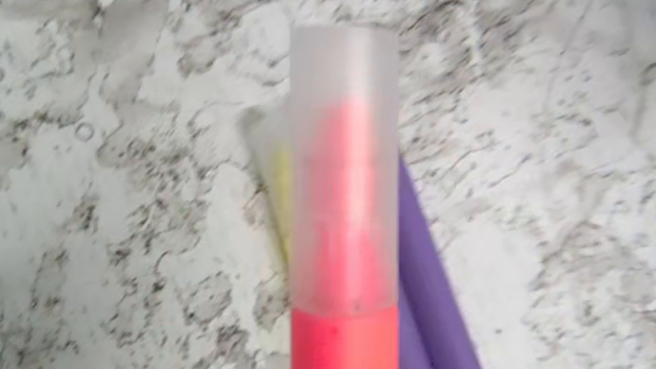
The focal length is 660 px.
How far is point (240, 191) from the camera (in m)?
0.203
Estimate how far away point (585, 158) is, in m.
0.246
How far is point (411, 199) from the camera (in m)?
0.207
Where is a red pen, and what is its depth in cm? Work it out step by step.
Pixel: (342, 259)
Opposite edges: (292, 357), (397, 356)
Size in pixels = √((397 - 292)² + (357 - 356)²) = 105 px
Physical size ≈ 1.3 cm
Distance = focal length × physical size / size in pixels = 660 × 1.3 / 105 = 8.2 cm
